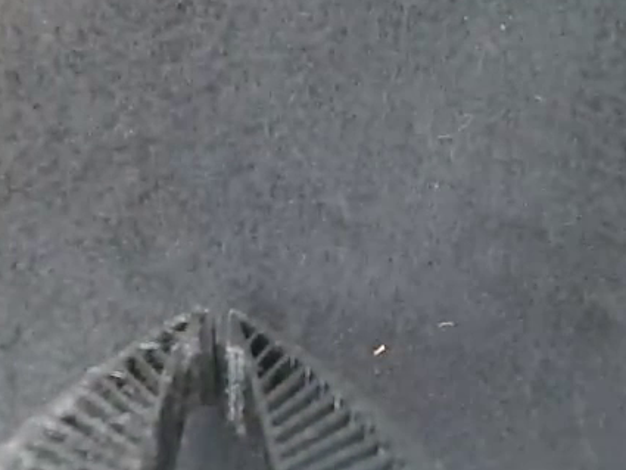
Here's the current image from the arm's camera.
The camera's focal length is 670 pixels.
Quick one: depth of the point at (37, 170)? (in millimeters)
131
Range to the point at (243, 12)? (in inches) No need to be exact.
5
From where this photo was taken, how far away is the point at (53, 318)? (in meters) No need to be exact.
0.13
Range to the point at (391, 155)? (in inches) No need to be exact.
6
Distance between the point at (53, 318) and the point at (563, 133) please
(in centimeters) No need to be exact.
11
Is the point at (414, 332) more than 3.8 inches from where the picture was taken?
yes
